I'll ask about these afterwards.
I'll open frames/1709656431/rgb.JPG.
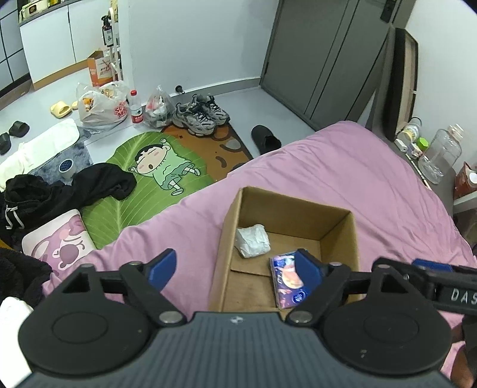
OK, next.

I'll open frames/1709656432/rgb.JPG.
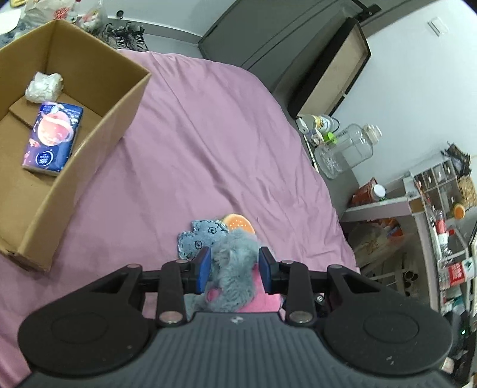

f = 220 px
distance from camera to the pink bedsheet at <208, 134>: 0.333 m
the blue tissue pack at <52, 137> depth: 0.152 m
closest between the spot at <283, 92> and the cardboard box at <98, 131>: the cardboard box at <98, 131>
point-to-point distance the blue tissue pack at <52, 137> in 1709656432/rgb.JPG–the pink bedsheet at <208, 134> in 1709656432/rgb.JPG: 0.229 m
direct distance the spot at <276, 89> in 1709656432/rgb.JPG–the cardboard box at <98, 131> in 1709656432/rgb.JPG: 0.595 m
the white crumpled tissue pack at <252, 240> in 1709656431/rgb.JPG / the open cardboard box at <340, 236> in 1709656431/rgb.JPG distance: 0.121 m
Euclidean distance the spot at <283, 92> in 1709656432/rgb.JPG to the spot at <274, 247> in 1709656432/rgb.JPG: 0.512 m
